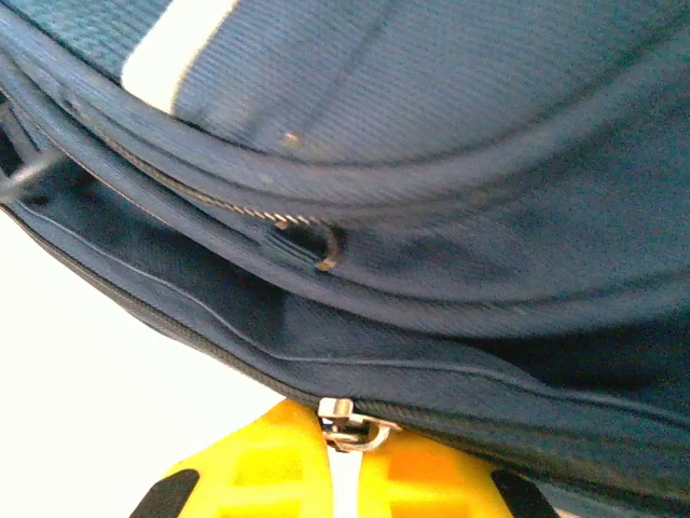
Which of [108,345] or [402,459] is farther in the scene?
[108,345]

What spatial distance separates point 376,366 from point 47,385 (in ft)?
0.515

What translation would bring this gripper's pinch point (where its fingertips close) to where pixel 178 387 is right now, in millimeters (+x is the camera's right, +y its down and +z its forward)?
(-59, 8, 53)

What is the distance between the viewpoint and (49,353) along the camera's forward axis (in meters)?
0.169

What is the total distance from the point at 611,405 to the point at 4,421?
21.0 cm

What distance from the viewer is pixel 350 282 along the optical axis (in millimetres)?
73

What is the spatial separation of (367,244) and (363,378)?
0.024 metres

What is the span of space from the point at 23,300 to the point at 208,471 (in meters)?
0.167

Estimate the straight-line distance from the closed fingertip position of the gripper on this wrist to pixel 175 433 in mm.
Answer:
80

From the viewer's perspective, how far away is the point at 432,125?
0.055 meters

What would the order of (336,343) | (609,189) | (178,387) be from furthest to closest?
1. (178,387)
2. (336,343)
3. (609,189)

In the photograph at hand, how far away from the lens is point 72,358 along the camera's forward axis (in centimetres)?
16.5

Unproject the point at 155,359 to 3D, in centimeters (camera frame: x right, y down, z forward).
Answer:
(-6.8, 3.5, 15.2)

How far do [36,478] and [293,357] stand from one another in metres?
0.146

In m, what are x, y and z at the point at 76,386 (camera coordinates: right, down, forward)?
(-0.103, 0.047, 0.161)

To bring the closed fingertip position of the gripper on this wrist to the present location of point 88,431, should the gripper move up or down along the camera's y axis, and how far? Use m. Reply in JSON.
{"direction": "down", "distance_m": 0.026}

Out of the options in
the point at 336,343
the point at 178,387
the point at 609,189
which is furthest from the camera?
the point at 178,387

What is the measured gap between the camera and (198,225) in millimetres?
77

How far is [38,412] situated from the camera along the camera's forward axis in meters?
0.164

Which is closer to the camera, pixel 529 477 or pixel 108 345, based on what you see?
pixel 529 477

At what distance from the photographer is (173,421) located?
0.145 m

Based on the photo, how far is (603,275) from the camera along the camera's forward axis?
0.058 metres

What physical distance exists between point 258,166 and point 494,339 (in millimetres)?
45

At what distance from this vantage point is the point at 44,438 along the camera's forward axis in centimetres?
16.0

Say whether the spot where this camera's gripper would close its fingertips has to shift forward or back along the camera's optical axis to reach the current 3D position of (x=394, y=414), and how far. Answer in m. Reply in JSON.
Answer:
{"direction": "back", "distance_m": 0.022}

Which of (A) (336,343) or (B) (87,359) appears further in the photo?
(B) (87,359)

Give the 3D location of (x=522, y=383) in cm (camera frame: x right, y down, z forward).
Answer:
(2.7, 1.8, 6.5)
